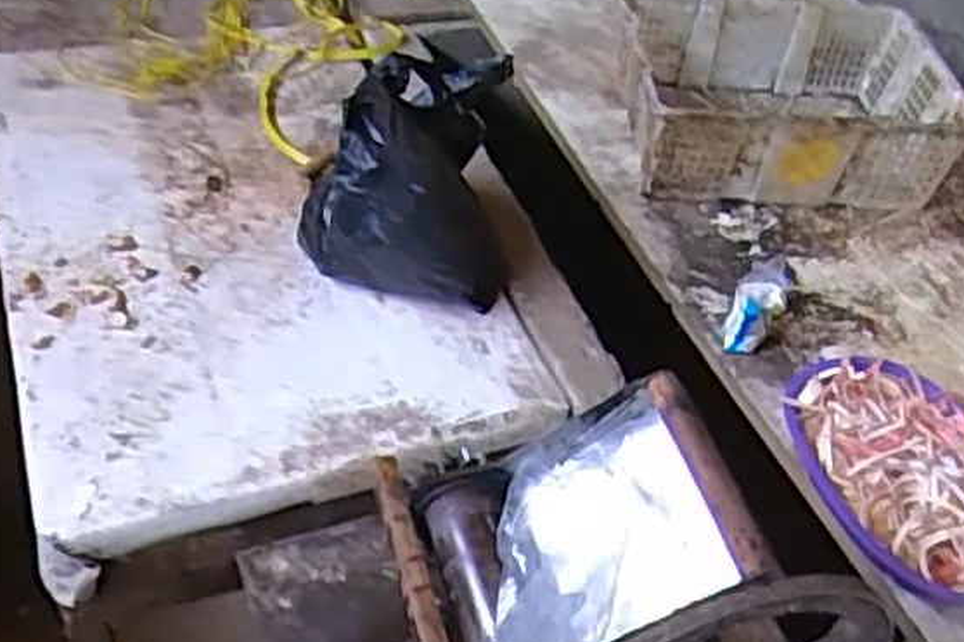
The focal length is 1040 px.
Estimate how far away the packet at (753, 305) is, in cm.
128.2
